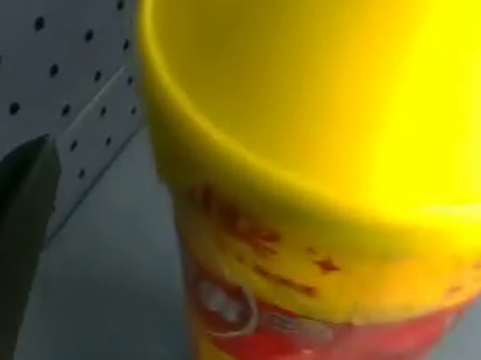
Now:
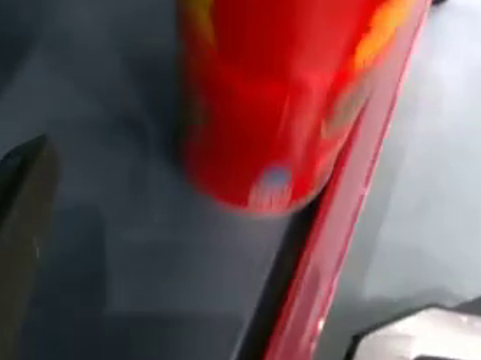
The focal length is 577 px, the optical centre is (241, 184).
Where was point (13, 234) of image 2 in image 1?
on the gripper
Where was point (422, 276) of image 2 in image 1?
out of view
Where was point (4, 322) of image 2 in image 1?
on the gripper
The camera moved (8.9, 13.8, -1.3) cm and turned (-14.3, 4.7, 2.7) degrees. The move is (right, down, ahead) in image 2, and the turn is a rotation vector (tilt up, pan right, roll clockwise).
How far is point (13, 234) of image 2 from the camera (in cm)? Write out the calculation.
Match in image 1: it moves with the camera, so can't triangulate
Estimated depth: about 10.4 cm
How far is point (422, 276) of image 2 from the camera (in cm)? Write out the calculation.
Match in image 1: out of view, so can't triangulate
Estimated depth: about 120.8 cm
